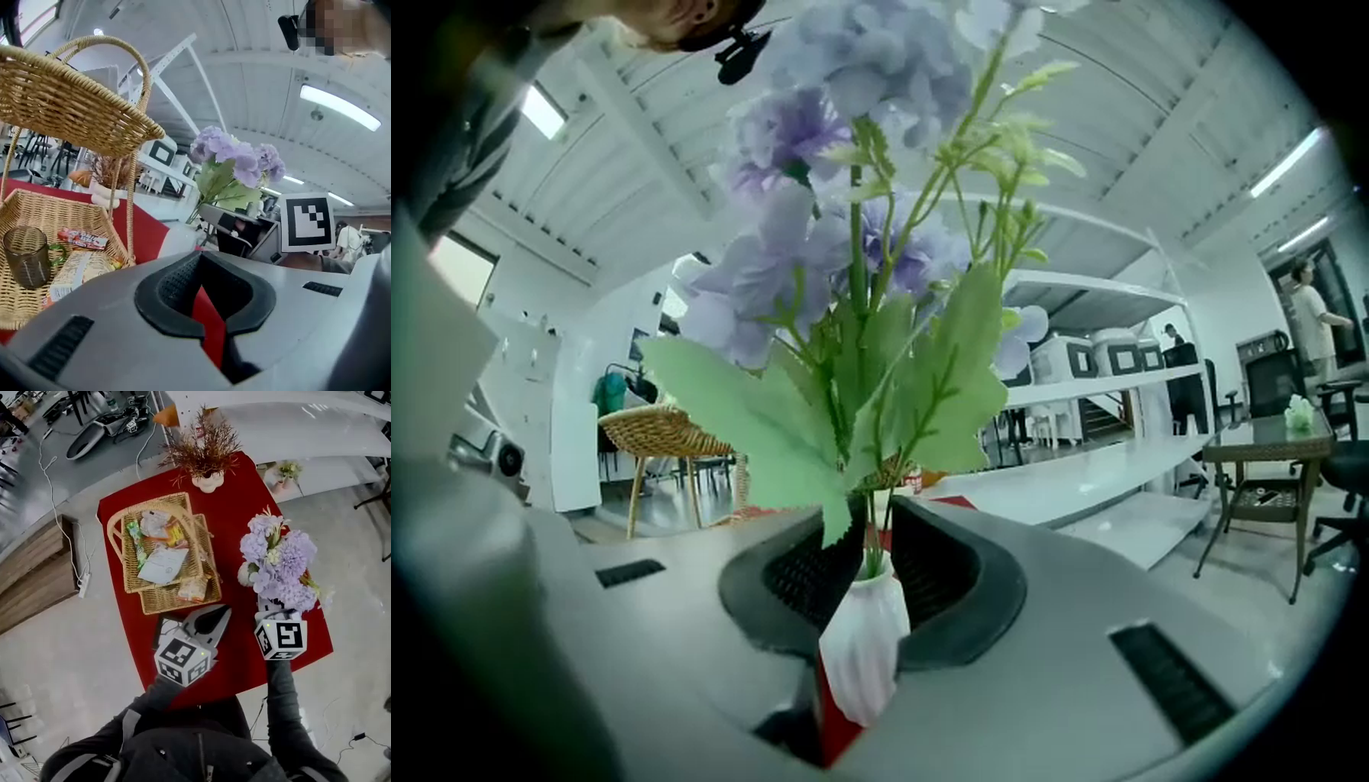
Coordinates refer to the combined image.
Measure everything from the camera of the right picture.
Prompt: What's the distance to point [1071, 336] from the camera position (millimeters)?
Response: 783 millimeters, roughly.

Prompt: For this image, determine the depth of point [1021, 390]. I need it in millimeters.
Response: Maybe 665 millimeters.

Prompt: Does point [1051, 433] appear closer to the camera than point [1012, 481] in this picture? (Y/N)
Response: N

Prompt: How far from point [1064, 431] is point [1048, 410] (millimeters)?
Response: My estimate is 468 millimeters.

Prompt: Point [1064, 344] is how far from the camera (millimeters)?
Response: Around 758 millimeters.

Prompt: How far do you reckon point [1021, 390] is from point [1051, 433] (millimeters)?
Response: My estimate is 3222 millimeters.

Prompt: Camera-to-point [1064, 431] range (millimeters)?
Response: It's 2948 millimeters away.

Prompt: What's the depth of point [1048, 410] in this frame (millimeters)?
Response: Point [1048, 410] sits about 2954 millimeters away.

